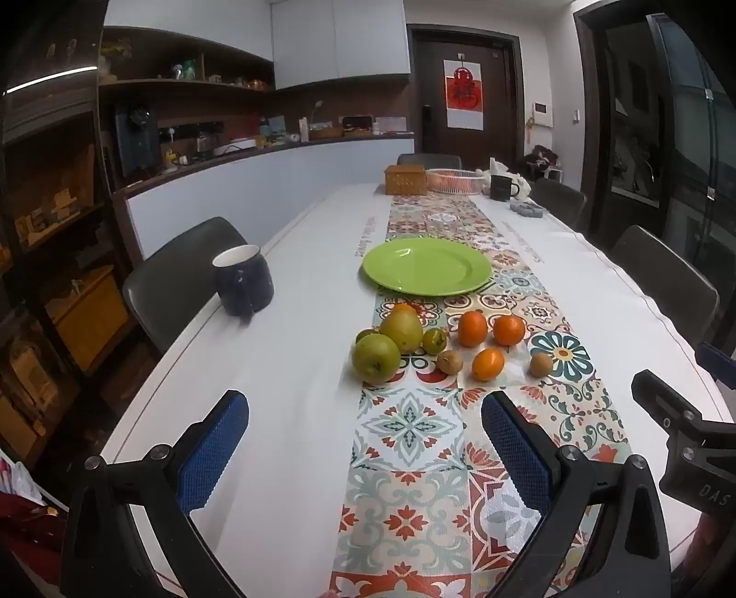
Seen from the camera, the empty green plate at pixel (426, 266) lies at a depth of 19.2 in.
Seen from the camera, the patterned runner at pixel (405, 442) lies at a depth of 9.0 in.
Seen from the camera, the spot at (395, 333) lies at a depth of 11.6 in.
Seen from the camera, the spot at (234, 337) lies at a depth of 14.5 in.
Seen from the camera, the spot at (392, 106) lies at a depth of 72.2 in.
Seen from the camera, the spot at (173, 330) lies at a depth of 15.7 in.
